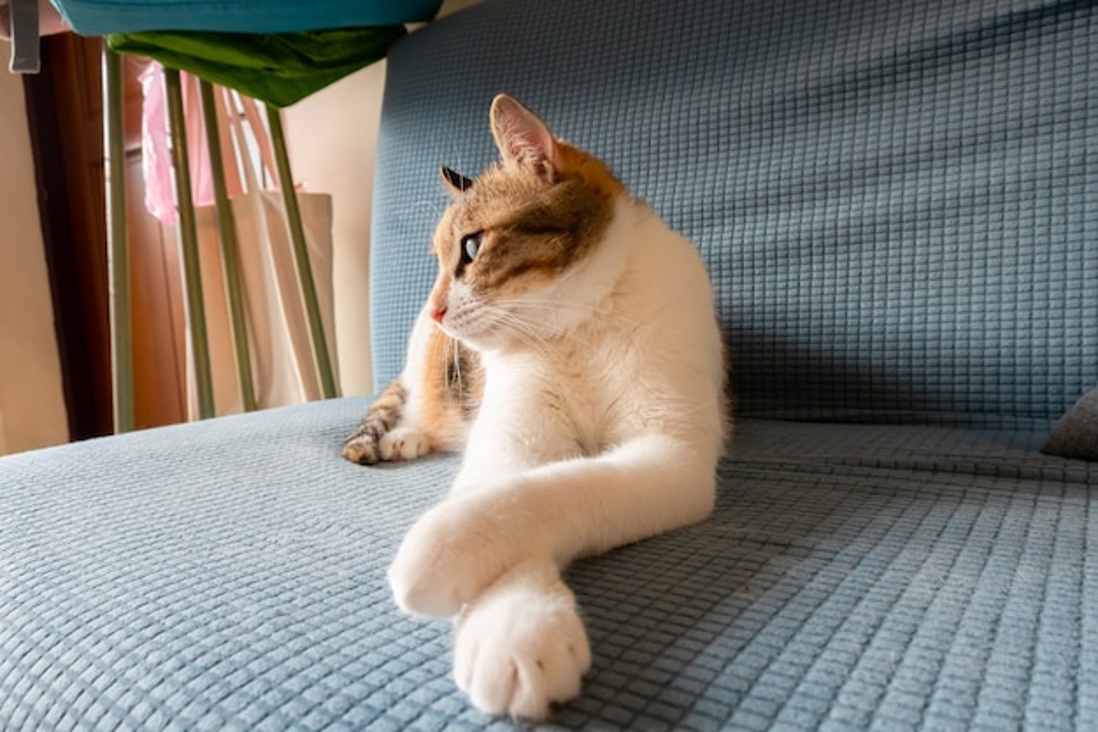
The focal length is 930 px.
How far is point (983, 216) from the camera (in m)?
0.691
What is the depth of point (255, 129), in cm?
114.8
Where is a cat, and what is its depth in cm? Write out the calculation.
Pixel: (549, 406)
Opposite edges: (507, 711), (581, 153)
Size in pixels = √((581 - 507)² + (711 - 153)²) = 563 px
Actual size ≈ 35.7 cm
Distance = focal length × actual size / size in pixels = 930 × 35.7 / 563 = 59.0 cm
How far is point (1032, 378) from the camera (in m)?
0.677
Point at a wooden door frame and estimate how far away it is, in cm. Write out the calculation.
Pixel: (72, 223)
Opposite edges: (58, 37), (90, 434)
Size in pixels = √((90 - 58)² + (434 - 37)²) = 398 px
Actual size ≈ 59.2 cm
Distance = focal length × actual size / size in pixels = 930 × 59.2 / 398 = 138.3 cm
